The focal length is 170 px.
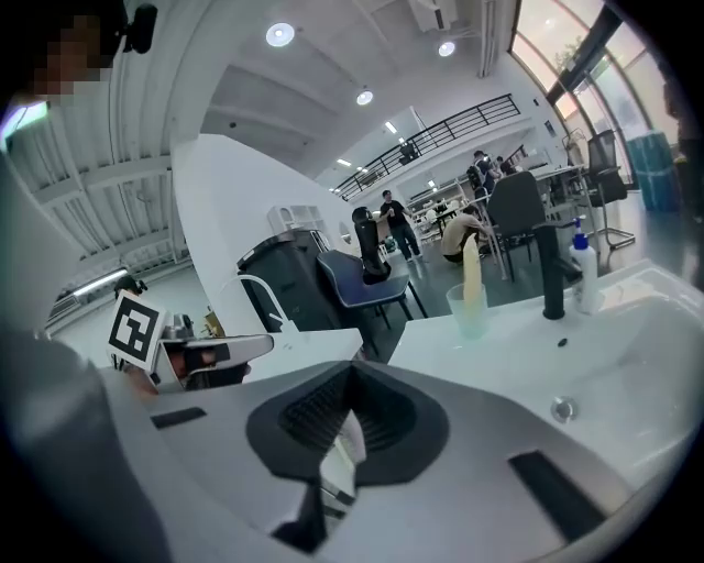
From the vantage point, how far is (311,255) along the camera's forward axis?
3.416 ft

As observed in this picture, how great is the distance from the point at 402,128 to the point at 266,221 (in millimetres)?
4945

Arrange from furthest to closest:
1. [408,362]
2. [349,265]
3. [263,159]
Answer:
[263,159] → [349,265] → [408,362]

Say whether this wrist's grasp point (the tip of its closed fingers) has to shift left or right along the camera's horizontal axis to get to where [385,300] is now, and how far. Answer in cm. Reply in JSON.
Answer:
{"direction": "right", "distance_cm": 19.3}

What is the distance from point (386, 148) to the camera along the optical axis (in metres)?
4.468

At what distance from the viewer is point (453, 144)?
10.823ft

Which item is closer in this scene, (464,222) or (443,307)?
(443,307)

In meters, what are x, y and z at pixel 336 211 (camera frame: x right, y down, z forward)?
(-0.343, -1.442, 3.488)

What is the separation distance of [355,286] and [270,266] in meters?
0.592

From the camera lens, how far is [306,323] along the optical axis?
3.242 ft

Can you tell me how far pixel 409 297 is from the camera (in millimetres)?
1714

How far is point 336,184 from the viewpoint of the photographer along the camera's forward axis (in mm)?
5586

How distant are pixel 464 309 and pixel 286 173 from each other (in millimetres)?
3501

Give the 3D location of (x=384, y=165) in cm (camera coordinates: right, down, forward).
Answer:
(103.5, -353.3, 460.7)

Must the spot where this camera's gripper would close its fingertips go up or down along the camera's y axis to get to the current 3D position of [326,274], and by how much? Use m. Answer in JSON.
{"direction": "up", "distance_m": 0.071}

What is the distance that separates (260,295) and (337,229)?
2.521 metres

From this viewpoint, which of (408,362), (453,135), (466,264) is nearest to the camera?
(466,264)

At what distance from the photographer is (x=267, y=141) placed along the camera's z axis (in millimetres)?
3682

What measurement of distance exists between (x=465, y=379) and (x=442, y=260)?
105.16 inches

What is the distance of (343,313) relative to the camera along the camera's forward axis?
1.075 meters

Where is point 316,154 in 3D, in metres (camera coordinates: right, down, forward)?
(-1.172, -4.070, 4.695)

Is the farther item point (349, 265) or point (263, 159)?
point (263, 159)

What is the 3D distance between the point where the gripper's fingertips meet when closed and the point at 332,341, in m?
0.424

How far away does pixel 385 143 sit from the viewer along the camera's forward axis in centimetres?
434.9

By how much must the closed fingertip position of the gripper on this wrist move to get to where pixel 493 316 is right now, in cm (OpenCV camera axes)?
(31.5, 3.2, 18.4)

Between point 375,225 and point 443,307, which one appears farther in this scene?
point 375,225

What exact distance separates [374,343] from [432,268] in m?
1.681
